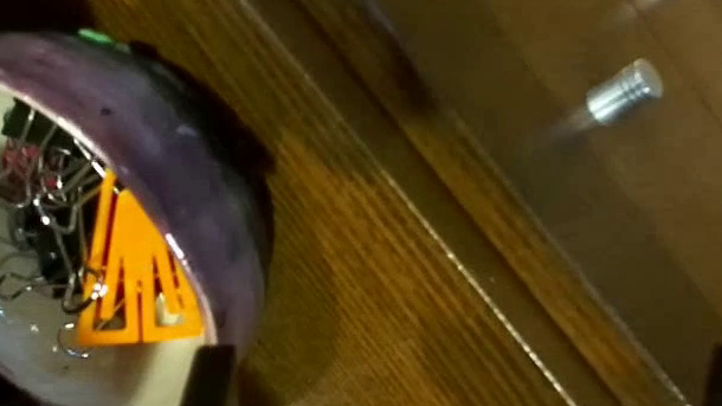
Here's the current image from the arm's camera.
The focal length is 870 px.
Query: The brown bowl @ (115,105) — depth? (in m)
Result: It's roughly 0.182 m from the lens.
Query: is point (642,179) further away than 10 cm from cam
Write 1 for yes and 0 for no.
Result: 1
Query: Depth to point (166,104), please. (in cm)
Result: Roughly 19.3 cm from the viewpoint.
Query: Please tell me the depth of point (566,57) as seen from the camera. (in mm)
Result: Somewhere near 249 mm.
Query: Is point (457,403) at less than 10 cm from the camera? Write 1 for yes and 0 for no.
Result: 0
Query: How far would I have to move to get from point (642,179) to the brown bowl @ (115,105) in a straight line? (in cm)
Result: It comes to 14.7 cm.
